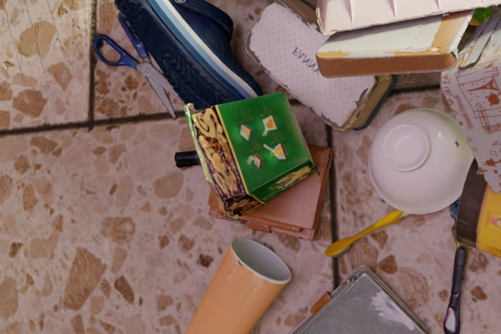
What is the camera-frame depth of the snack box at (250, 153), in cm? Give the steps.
Edges: (189, 103), (237, 216)
Physical size across the line of sight ~ 13.0 cm
Size in the image = sqrt((237 - 189)**2 + (216 - 103)**2) = 123 px
Focal length ~ 720 px
Depth = focal length * physical size / size in the image = 720 * 13.0 / 123 = 76.1 cm
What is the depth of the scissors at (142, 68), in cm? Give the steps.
Edges: (118, 12), (178, 97)
Physical size across the line of sight ~ 13.5 cm
Size in the image = sqrt((178 - 118)**2 + (97 - 12)**2) = 104 px
Depth = focal length * physical size / size in the image = 720 * 13.5 / 104 = 93.5 cm
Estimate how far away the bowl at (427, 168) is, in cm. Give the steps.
Edges: (420, 108), (420, 214)
Physical size across the line of sight ~ 11.3 cm
Size in the image = 214 - 108 = 106 px
Depth = focal length * physical size / size in the image = 720 * 11.3 / 106 = 76.8 cm
